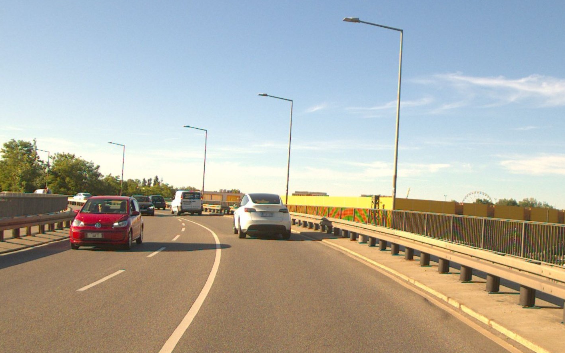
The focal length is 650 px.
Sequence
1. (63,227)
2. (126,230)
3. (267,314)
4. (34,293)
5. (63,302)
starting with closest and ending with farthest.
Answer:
(267,314) < (63,302) < (34,293) < (126,230) < (63,227)

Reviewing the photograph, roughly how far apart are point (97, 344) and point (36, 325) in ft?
4.55

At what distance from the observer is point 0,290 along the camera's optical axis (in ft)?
33.5

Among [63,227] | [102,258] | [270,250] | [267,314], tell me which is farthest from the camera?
[63,227]

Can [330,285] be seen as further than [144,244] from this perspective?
No

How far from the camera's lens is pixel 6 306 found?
859 centimetres

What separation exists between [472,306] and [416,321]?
115 cm

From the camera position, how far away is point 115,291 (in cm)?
1004

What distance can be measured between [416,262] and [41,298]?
26.2ft

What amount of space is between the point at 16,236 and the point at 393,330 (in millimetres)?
15781

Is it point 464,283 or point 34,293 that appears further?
point 464,283

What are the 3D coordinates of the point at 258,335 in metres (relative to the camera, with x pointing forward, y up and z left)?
(7.09, -1.67, 0.26)

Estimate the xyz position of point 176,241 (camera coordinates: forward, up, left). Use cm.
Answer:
(2067, -197, 337)

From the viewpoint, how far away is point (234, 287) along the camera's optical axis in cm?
1064

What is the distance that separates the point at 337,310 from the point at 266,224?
1404 cm

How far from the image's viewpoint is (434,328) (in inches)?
295

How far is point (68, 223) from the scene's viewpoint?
87.6 feet

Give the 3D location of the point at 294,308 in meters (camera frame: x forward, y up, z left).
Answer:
(8.65, -1.70, -0.16)

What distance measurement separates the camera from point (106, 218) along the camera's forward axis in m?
18.9

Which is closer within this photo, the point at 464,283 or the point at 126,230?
the point at 464,283

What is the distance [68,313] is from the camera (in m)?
8.28

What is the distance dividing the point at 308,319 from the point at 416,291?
9.63 ft

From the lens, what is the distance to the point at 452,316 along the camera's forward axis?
8165mm
